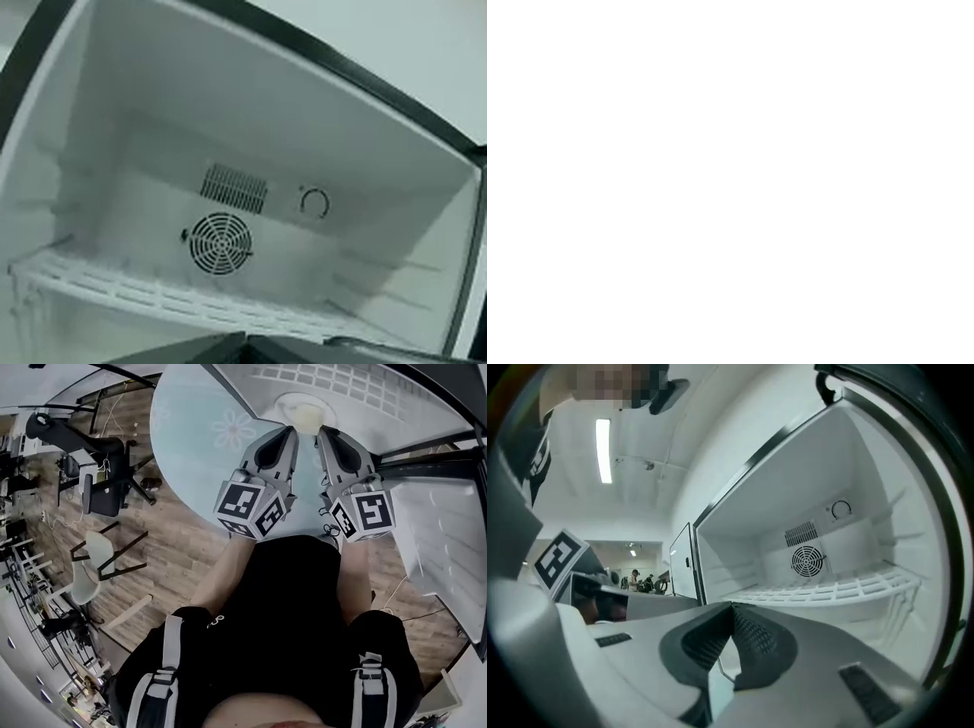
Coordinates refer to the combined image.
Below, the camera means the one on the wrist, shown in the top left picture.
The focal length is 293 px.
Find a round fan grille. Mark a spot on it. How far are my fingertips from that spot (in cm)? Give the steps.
Where the fingertips would meet: at (275, 318), depth ~ 11.0 cm
Round fan grille: at (215, 247), depth ~ 36.0 cm
Forward = object depth - fingertip depth = 36.0 - 11.0 = 25.0 cm
Right of the fingertips ~ -5.8 cm
Down from the fingertips ~ 2.8 cm
Total distance = sqrt(forward**2 + right**2 + down**2) = sqrt(25.0**2 + (-5.8)**2 + 2.8**2) = 25.8 cm
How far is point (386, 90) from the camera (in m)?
0.212
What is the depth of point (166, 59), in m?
0.208
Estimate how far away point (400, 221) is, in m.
0.321
